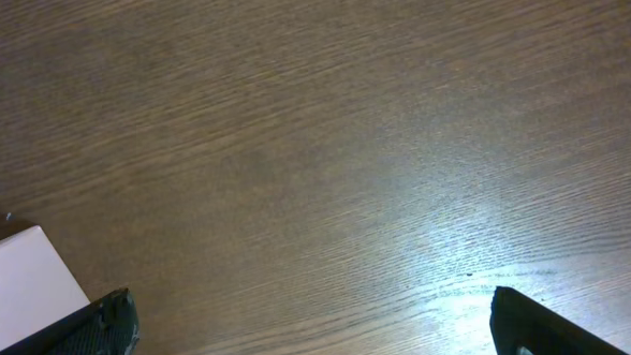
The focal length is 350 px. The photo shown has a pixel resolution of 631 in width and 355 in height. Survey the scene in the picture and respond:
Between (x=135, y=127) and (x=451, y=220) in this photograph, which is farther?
(x=451, y=220)

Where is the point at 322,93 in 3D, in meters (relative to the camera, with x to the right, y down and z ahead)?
(0.004, -0.055, 0.229)

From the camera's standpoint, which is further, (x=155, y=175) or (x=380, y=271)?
(x=380, y=271)

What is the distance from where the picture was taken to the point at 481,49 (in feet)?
0.761

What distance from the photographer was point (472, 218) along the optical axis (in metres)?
0.260

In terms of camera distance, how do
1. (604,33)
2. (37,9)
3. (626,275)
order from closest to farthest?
(37,9)
(604,33)
(626,275)

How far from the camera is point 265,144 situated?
23.3cm

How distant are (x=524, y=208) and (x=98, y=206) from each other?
30.6 centimetres

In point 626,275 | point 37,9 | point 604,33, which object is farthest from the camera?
point 626,275

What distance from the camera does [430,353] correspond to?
285 mm

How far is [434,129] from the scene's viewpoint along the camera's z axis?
242mm

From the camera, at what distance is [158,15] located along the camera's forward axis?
0.209 m

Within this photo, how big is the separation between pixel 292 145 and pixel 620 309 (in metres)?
0.303

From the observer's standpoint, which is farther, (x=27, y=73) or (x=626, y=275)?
(x=626, y=275)

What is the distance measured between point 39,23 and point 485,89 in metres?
0.286

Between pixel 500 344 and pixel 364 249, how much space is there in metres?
0.168

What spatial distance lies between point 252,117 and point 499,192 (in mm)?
185

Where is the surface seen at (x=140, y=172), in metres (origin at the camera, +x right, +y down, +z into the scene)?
(-0.118, -0.004, 0.230)

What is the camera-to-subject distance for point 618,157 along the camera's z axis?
0.260m

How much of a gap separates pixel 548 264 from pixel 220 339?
263 mm

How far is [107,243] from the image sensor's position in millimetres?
240

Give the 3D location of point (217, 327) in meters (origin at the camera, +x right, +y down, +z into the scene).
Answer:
(-0.075, 0.115, 0.263)

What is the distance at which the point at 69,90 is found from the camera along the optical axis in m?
0.214
